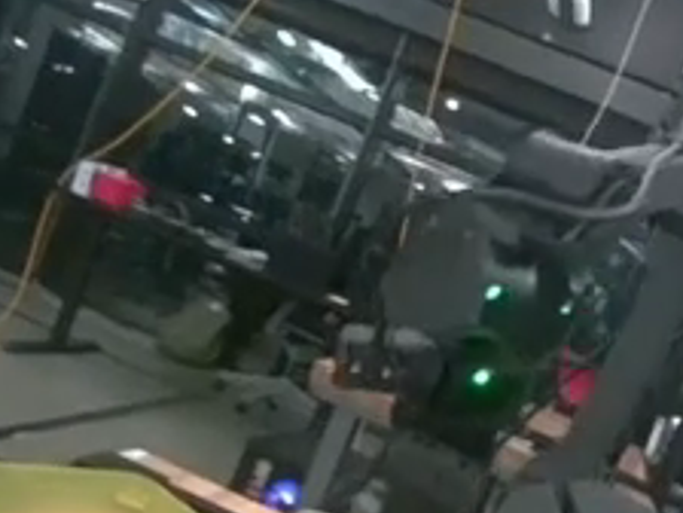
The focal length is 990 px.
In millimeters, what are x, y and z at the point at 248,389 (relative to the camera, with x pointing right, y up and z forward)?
(-435, -645, 4832)

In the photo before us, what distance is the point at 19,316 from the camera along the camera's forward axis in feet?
16.618

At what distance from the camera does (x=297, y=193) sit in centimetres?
487.3

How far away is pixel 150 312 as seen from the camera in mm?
4989

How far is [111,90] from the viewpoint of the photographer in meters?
5.135

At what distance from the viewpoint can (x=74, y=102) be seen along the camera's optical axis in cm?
517.5

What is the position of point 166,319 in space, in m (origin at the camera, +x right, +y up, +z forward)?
(-0.836, -0.314, 4.968)

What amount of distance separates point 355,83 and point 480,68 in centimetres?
60.3

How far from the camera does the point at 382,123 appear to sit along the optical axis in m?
4.803

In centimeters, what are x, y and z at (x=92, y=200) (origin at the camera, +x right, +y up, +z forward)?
(-116.7, 25.8, 497.1)

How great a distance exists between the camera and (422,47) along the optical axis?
4.787 m

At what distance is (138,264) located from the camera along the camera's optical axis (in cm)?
502.9

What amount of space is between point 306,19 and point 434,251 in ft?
14.856

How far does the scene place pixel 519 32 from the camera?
184.45 inches

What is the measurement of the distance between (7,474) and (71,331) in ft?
15.139
